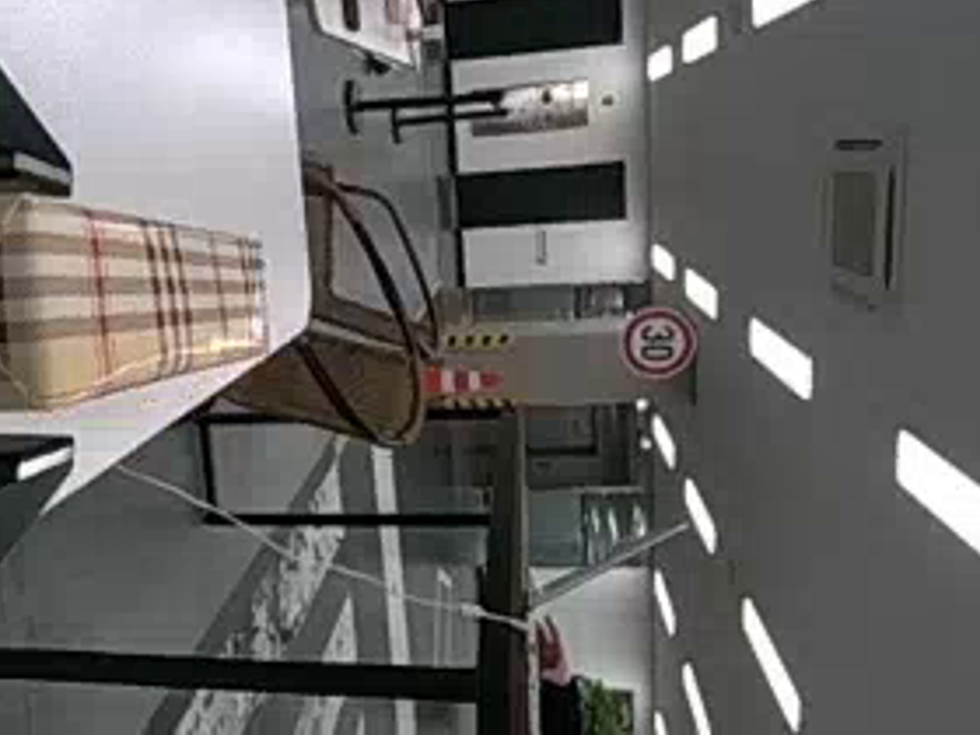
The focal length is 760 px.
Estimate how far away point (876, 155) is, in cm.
366.1
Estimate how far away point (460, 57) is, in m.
10.132
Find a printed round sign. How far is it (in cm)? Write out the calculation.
Pixel: (659, 341)
Edges: (624, 343), (694, 343)
Size in the image = 694 - 624 = 70 px
True size ≈ 43.1 cm
Depth = focal length × true size / size in the image = 760 × 43.1 / 70 = 467.9 cm
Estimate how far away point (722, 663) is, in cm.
707.5
